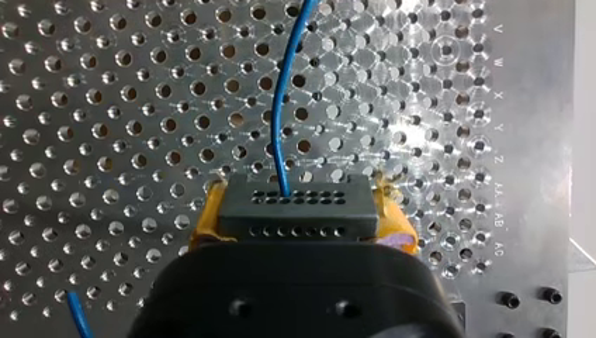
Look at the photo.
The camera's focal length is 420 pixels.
[request] How far back from the lens is point (x=114, y=178)?
[reply] 255mm.
[request] Point (x=118, y=307) closer than 400mm to the lens?
[reply] Yes.
[request] Are the camera and point (x=332, y=64) separated by more than 140mm?
[reply] Yes.
[request] Report the depth value at point (x=234, y=123).
[reply] 255mm.
[request] Depth reading at point (x=56, y=110)?
[reply] 247mm.
[request] does the camera sit more than 200mm from point (x=433, y=120)
[reply] Yes.
[request] Not the pixel distance, the real one: how far is point (x=56, y=110) from point (x=412, y=178)?
[reply] 218mm.
[request] Estimate the camera's range to point (x=412, y=178).
[reply] 266mm.
